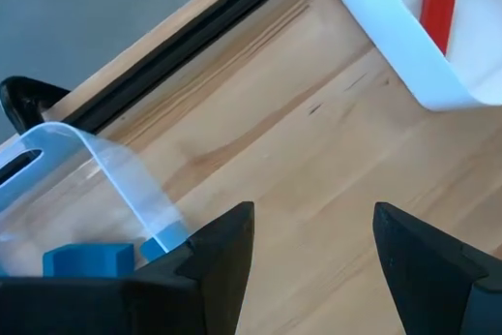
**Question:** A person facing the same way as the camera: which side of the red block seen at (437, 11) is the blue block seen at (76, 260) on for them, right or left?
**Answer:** Left

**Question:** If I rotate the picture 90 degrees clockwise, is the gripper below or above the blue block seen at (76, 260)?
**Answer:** Below

